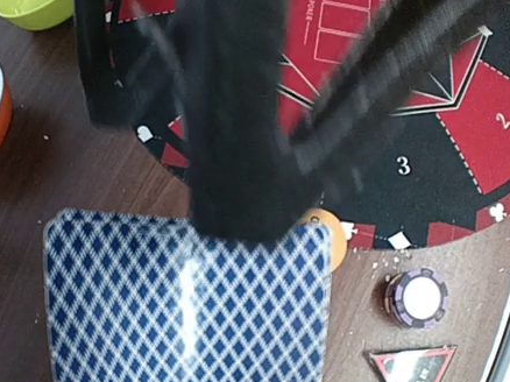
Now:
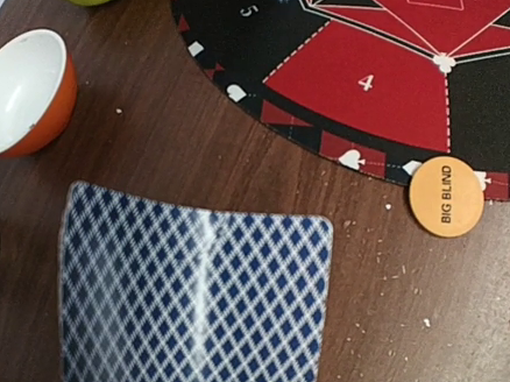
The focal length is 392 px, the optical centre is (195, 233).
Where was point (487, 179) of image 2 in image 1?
[354, 230]
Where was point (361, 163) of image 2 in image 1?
hidden
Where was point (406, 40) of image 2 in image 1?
[305, 96]
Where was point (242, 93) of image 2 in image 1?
[149, 135]
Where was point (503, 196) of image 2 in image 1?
[367, 245]
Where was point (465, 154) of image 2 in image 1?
[336, 206]
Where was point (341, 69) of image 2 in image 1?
hidden
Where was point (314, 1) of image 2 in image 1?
hidden
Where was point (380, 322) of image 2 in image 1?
hidden
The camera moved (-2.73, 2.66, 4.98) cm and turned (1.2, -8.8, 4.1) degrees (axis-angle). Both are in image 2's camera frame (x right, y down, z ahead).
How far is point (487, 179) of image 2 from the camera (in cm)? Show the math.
Same point in image 1: (354, 230)
Lens distortion: too large to triangulate
Depth ~ 19.3 cm
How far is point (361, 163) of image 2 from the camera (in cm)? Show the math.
Same point in image 1: hidden, so can't triangulate
Depth ~ 22.4 cm
